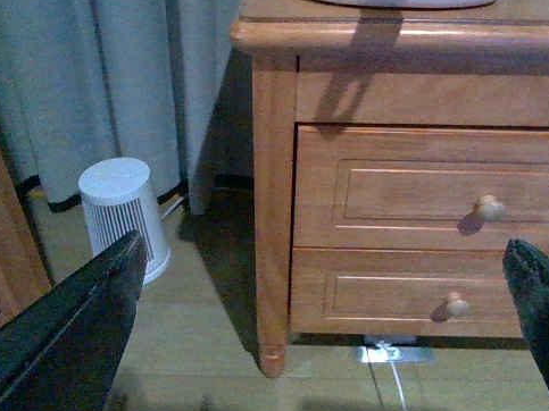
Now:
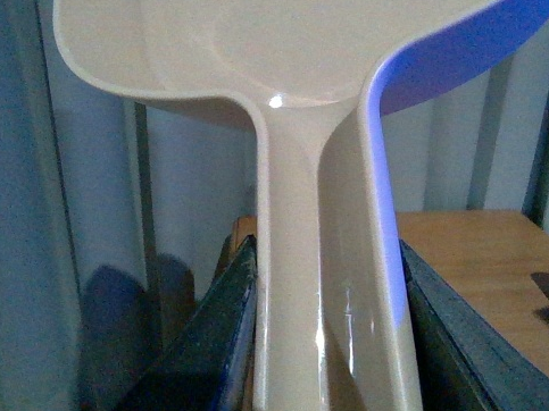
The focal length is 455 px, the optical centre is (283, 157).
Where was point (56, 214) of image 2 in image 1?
out of view
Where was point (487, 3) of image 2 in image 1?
moved
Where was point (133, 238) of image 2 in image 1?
[153, 25]
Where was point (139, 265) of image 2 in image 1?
[159, 54]
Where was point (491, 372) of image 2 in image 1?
on the gripper
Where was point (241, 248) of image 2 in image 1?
on the gripper
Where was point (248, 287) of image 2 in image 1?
on the gripper
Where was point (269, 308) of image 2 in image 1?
moved
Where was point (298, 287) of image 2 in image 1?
moved
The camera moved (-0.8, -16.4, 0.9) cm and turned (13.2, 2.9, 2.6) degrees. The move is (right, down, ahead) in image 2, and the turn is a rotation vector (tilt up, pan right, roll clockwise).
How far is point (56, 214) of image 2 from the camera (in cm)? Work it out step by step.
In image 1: out of view, so can't triangulate
Depth ~ 72.2 cm
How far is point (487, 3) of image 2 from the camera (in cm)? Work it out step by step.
In image 1: it moved, so can't triangulate
Depth ~ 9.0 cm
